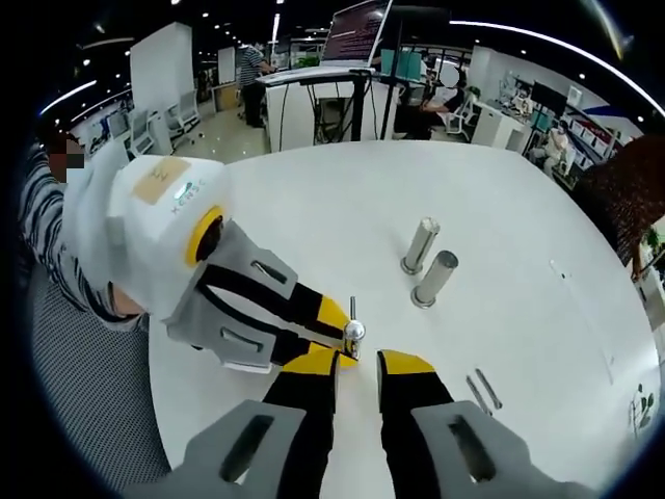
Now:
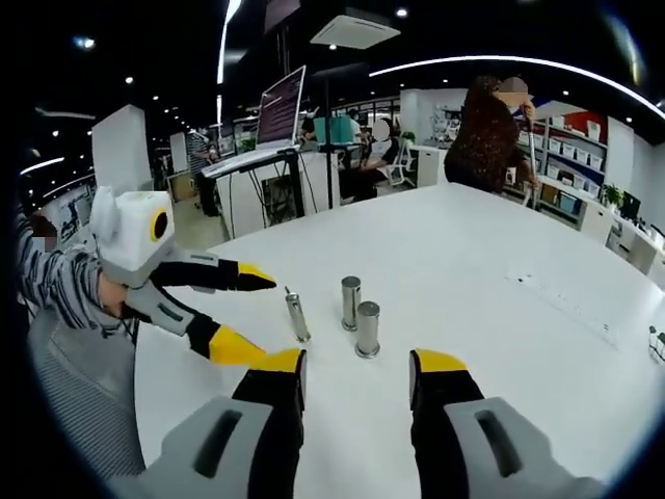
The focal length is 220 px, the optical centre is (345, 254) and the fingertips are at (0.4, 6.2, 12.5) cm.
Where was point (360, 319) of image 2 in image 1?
[431, 266]
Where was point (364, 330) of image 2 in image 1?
[430, 278]
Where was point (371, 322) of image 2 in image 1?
[443, 273]
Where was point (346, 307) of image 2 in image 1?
[414, 248]
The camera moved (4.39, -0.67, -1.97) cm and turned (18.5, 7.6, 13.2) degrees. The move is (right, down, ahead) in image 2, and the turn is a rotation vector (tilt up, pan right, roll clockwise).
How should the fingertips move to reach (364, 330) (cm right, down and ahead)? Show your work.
Match in image 1: (430, 278)
Lens distortion: too large to triangulate
Depth ~ 19.2 cm
Right of the camera ~ 1.7 cm
Down from the camera ~ 6.9 cm
From the fingertips = (right, down, depth) - fingertips = (1.7, 6.9, 19.2) - (0.4, 6.2, 12.5) = (1.3, 0.7, 6.7) cm
Between the fingers? no
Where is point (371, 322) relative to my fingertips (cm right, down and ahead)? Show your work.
Match in image 1: (443, 273)
Lens distortion: too large to triangulate
Depth ~ 18.4 cm
Right of the camera ~ 2.3 cm
Down from the camera ~ 6.0 cm
From the fingertips = (right, down, depth) - fingertips = (2.3, 6.0, 18.4) - (0.4, 6.2, 12.5) = (1.9, -0.2, 5.9) cm
Between the fingers? no
